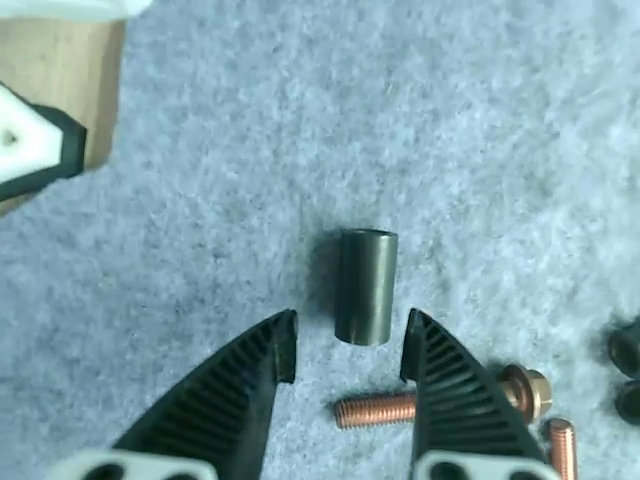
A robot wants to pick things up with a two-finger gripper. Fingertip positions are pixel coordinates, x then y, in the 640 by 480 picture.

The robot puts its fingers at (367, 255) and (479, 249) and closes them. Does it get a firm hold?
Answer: No

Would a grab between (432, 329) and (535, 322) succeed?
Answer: No

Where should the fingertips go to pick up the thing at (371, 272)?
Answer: [[300, 280], [417, 282]]

